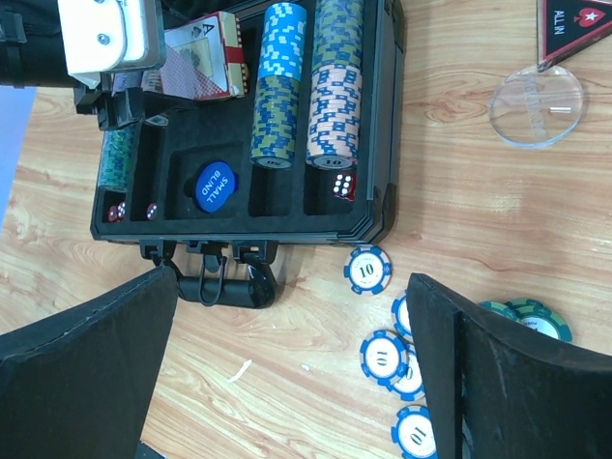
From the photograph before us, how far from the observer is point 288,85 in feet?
1.062

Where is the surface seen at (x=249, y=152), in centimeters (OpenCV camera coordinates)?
(-4.6, -6.4, 34.4)

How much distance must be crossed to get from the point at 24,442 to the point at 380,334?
0.872ft

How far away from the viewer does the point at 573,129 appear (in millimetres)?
270

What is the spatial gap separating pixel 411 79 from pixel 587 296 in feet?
0.669

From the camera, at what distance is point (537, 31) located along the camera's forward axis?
282mm

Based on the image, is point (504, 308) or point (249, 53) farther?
point (249, 53)

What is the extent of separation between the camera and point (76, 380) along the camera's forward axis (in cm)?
8.6

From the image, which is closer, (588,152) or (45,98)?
(588,152)

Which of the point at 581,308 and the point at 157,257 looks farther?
the point at 157,257

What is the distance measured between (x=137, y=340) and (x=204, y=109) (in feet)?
1.007

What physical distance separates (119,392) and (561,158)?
287 millimetres

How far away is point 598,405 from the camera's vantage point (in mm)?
50

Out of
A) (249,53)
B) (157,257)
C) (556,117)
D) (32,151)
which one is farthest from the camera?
(32,151)

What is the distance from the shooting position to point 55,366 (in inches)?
3.13

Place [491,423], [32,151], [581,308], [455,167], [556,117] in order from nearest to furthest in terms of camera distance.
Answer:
[491,423] → [581,308] → [556,117] → [455,167] → [32,151]

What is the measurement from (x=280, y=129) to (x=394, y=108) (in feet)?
0.294

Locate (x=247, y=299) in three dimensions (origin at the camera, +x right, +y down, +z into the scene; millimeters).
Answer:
(-51, 60, 362)

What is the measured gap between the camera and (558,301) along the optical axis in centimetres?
26.0

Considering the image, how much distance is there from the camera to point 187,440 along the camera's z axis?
1.309ft

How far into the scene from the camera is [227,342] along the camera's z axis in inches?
15.45

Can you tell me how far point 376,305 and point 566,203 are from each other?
0.148 metres

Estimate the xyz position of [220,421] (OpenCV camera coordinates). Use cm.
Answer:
(-7.8, 17.7, 38.2)
